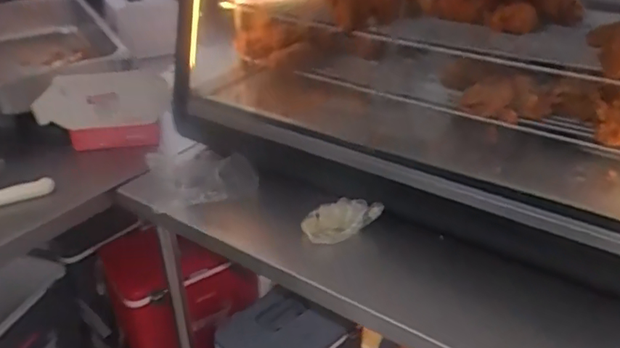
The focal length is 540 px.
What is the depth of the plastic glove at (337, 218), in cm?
92.4
